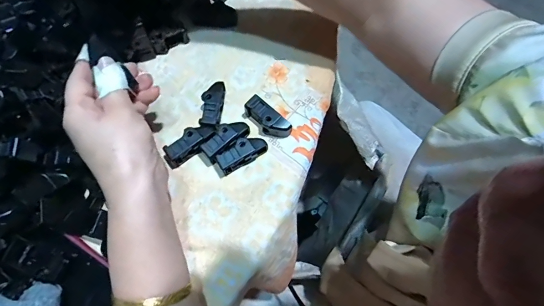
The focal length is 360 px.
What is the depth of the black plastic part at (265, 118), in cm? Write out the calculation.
Opposite edges: (246, 102), (287, 137)
Real size ≈ 5.3 cm
Size in the image = √((287 - 246)² + (137 - 102)²) = 54 px
Distance = focal length × real size / size in the image = 360 × 5.3 / 54 = 35.3 cm
